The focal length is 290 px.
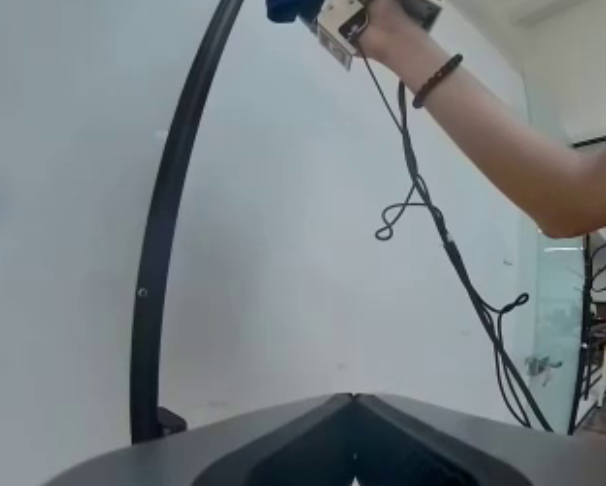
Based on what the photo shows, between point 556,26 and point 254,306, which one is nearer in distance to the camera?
point 254,306

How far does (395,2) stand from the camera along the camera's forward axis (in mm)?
254

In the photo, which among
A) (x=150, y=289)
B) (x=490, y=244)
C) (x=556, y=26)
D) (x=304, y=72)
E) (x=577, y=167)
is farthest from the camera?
(x=556, y=26)

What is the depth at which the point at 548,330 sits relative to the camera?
115.7 centimetres

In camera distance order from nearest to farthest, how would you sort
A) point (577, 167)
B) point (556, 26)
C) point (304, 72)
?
point (577, 167) < point (304, 72) < point (556, 26)

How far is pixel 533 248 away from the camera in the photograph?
1.116m

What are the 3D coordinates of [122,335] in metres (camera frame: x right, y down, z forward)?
(-0.314, 0.155, 0.470)

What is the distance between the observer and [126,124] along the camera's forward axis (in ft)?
1.642

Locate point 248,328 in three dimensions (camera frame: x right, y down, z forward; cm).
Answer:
(-11.0, 16.7, 57.1)

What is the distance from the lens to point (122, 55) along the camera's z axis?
49.7 centimetres

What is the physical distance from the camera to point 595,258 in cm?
167.2

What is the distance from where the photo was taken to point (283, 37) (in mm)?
659

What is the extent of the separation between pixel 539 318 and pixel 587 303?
3.075ft

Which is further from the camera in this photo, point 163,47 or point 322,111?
point 322,111

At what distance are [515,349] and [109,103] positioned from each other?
1538 mm

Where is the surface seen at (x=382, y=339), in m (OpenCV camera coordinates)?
(0.197, 0.250, 0.703)

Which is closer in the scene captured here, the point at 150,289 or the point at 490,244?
the point at 150,289

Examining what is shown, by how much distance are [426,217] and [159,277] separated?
30.61 inches

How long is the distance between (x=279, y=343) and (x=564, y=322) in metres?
1.735

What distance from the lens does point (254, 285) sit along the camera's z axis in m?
0.585

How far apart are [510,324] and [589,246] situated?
1363mm

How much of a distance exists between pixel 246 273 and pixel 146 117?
0.357m

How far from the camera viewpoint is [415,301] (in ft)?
2.498
